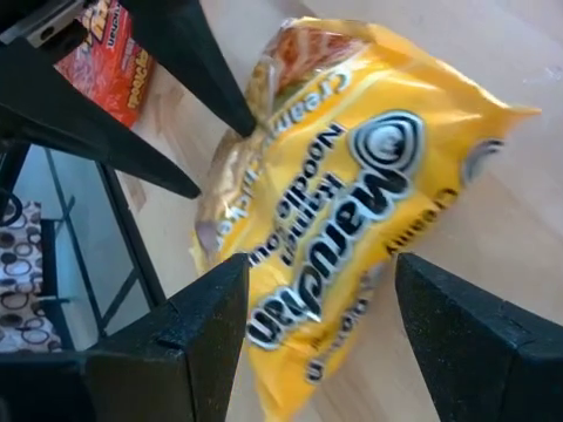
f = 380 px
Operator: What's the straight distance from pixel x=138, y=20 over to pixel x=504, y=311, in millimetres? A rough figure will do.
Robot: 173
Operator: Quick one: depth of pixel x=138, y=20, in millimetres? A rough figure will do.
Robot: 164
Operator: If I'm looking through this camera, how far away is pixel x=543, y=312, in millimetres? A rough figure will do.
Robot: 116
Operator: Tell me the distance from the viewpoint to pixel x=504, y=311. Answer in millimetres. A rough figure will do.
Robot: 69
